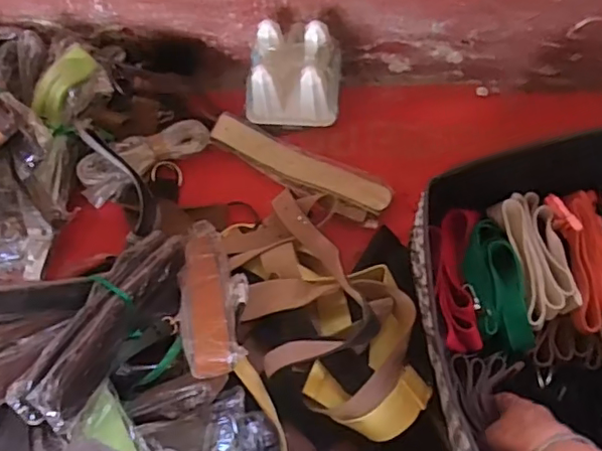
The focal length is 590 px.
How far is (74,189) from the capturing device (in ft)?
2.549

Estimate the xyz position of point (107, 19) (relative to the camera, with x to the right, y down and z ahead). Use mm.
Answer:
(-269, -286, 818)

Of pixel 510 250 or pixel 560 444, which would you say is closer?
pixel 560 444

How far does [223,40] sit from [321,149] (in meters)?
0.214

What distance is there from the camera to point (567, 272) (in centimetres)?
64.1

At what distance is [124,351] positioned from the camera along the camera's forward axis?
57.5cm

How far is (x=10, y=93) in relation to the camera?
2.390 feet

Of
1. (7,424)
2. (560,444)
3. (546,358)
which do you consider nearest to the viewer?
(560,444)

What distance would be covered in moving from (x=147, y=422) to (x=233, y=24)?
537 mm

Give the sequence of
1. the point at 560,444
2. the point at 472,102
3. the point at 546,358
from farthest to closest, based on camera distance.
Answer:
the point at 472,102 → the point at 546,358 → the point at 560,444

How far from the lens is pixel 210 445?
510mm

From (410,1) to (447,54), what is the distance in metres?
0.108

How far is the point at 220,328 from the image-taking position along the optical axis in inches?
18.70

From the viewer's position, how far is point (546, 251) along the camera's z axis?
2.144 ft

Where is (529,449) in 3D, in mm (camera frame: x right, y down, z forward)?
(176, 173, 454)

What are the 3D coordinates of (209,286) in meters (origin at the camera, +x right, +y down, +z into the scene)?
(-0.085, 0.057, 0.551)

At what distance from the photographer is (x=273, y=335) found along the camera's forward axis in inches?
26.26

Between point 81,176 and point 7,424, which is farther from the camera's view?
point 81,176

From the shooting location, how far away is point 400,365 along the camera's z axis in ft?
2.035

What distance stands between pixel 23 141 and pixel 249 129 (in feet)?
0.914

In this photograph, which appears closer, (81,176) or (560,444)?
(560,444)

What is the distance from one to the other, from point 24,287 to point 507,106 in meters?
0.663

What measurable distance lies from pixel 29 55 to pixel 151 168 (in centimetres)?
21.6
